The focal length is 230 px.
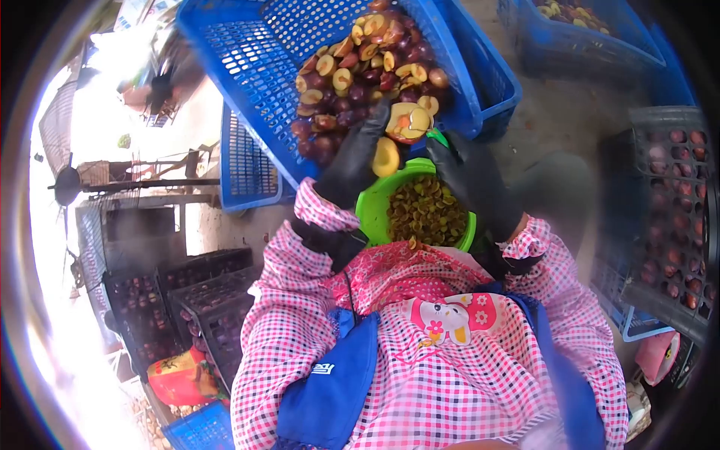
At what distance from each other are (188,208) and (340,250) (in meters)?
1.872

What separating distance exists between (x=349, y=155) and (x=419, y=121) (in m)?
0.098

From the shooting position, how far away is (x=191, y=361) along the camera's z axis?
0.539 m

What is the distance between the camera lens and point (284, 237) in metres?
0.309

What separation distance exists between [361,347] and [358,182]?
0.206 m

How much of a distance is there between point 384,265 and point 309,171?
0.261m

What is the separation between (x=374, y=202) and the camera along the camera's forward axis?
23.18 inches

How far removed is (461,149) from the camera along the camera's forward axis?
0.809ft

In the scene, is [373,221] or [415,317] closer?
[415,317]

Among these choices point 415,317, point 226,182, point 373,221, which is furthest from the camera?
point 226,182

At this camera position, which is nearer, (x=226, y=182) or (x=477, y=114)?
(x=477, y=114)

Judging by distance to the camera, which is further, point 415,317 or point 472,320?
point 415,317

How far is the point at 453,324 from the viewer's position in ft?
0.875

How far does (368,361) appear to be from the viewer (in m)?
0.206

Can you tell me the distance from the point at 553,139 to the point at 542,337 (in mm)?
616

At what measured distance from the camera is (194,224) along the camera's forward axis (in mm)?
1454

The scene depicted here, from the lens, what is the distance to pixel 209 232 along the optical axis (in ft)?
4.261

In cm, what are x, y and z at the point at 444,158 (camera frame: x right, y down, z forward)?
(8.7, -8.6, 25.3)

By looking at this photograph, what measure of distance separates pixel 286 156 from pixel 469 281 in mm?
433

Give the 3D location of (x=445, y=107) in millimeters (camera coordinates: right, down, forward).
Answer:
(148, -245, 394)

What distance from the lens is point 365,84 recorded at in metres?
0.458

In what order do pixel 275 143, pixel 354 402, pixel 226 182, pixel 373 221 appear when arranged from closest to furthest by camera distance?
pixel 354 402, pixel 275 143, pixel 373 221, pixel 226 182

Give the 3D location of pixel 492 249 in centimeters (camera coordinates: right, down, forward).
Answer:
(16.4, 2.4, 27.9)
